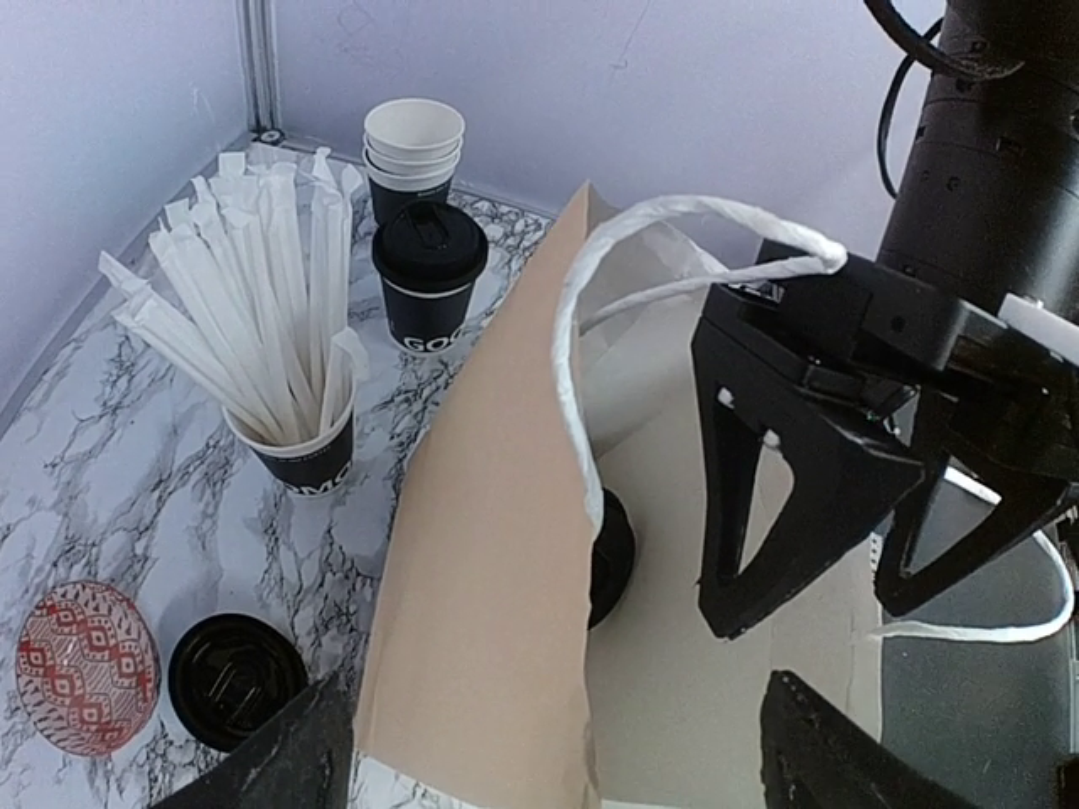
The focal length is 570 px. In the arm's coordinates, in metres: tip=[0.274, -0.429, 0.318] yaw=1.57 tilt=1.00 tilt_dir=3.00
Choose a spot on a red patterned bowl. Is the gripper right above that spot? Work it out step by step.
Red patterned bowl: pixel (88, 675)
Spot straight below the gripper: (458, 726)
Gap right in the image: about -0.275 m
Gap up in the image: about -0.008 m, ignoring height (the point only appears above the landing spot because of the viewpoint)
Image right, in the arm's axes = (cos(yaw), sin(yaw)) = (cos(1.57), sin(1.57)) = (0.001, 1.000)
Image up, in the arm's axes = (-sin(yaw), cos(yaw)) = (-1.000, 0.001)
Move = gap right * image right + gap up * image up = -0.275 * (0.001, 1.000) + (-0.008) * (-1.000, 0.001) = (0.008, -0.275) m
Target = tip + move = (0.274, -0.429) + (0.008, -0.275) = (0.282, -0.704) m
Distance to move = sqrt(0.008^2 + (-0.275)^2) = 0.275 m
Lined up (within 0.02 m)? 0.275 >= 0.02, so no
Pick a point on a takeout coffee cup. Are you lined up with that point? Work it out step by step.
Takeout coffee cup: pixel (429, 257)
Spot straight below the gripper: (458, 726)
Gap right in the image: about -0.050 m
Gap up in the image: about 0.300 m
Image right, in the arm's axes = (cos(yaw), sin(yaw)) = (cos(1.57), sin(1.57)) = (0.001, 1.000)
Image up, in the arm's axes = (-sin(yaw), cos(yaw)) = (-1.000, 0.001)
Move = gap right * image right + gap up * image up = -0.050 * (0.001, 1.000) + 0.300 * (-1.000, 0.001) = (-0.300, -0.050) m
Target = tip + move = (0.274, -0.429) + (-0.300, -0.050) = (-0.026, -0.479) m
Distance to move = sqrt((-0.300)^2 + (-0.050)^2) = 0.304 m
Lined up (within 0.02 m)? 0.304 >= 0.02, so no
